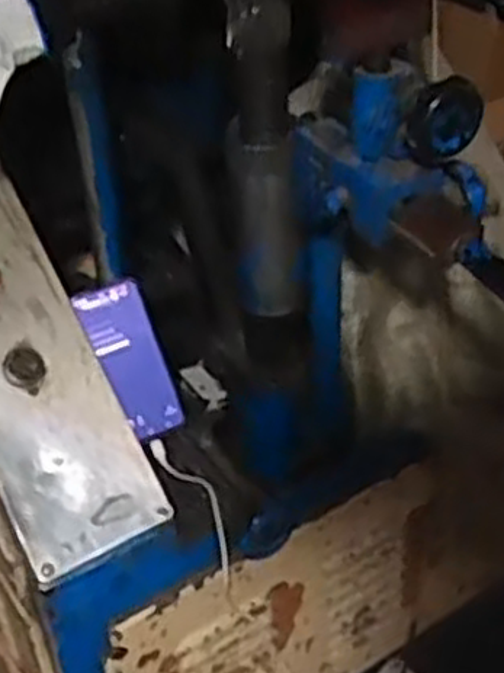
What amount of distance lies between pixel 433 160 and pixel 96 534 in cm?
42.3

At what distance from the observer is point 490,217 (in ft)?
3.656

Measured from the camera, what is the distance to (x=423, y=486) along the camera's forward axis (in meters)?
1.076

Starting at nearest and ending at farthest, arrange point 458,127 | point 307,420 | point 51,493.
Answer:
point 458,127 < point 51,493 < point 307,420

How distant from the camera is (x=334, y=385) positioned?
3.346ft

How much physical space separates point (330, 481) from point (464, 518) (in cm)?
23.5

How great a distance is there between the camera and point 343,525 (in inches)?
40.51

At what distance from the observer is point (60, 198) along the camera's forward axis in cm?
131.8

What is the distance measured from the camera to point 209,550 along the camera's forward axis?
929mm

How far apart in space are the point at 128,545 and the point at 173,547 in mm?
45

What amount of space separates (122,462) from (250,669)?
11.80 inches

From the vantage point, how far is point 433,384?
1.040 m

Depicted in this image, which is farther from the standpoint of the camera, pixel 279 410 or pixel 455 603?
pixel 455 603

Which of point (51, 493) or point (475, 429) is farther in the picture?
point (475, 429)

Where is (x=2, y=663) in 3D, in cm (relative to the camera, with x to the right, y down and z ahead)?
(-27.3, 35.7, 113.0)

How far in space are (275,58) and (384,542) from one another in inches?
20.46

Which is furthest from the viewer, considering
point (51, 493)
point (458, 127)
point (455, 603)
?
point (455, 603)

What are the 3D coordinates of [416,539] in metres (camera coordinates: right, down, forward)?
(0.183, 0.226, 1.119)

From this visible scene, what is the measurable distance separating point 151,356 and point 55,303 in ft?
0.389

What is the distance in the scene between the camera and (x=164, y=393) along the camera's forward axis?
0.991 metres

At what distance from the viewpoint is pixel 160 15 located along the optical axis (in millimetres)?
835

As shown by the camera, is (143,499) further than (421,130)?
Yes

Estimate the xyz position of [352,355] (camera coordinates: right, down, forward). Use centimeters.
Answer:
(10.1, 1.9, 100.6)
